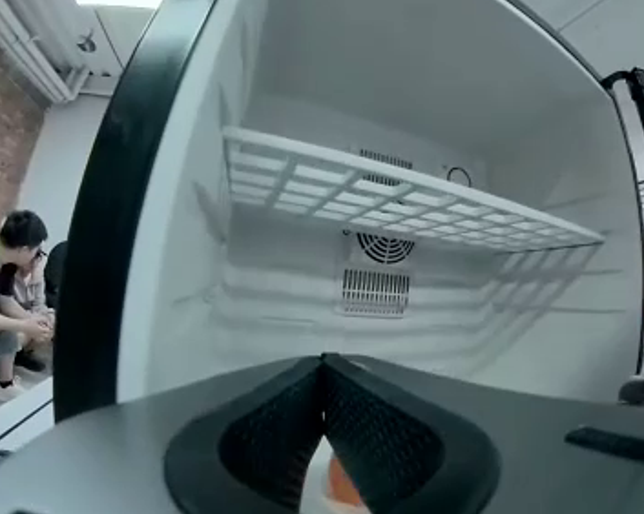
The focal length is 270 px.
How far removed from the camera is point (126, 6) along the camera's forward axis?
1.084 m

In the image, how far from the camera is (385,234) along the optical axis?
12.05 inches

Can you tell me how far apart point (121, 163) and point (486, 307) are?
434 millimetres

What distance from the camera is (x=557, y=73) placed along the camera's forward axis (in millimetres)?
183

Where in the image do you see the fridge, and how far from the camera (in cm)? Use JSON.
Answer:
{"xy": [460, 51], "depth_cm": 19.0}

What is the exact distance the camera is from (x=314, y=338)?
0.302 metres

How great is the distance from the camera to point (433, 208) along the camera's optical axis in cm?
18.6

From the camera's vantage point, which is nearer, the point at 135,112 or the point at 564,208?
the point at 135,112

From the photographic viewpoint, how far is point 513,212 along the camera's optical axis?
165 mm

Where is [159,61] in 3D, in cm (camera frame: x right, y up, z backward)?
(-5.4, 6.3, -6.9)

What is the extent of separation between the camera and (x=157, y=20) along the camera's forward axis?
0.068 meters

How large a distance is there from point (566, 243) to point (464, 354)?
0.204 m

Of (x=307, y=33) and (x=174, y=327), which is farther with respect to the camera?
(x=307, y=33)

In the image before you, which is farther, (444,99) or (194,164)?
(444,99)

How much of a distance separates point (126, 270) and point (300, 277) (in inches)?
9.20

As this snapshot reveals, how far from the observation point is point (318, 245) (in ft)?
0.997

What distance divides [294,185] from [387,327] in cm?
22.7

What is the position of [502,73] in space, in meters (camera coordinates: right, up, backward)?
(0.176, 0.172, -0.203)
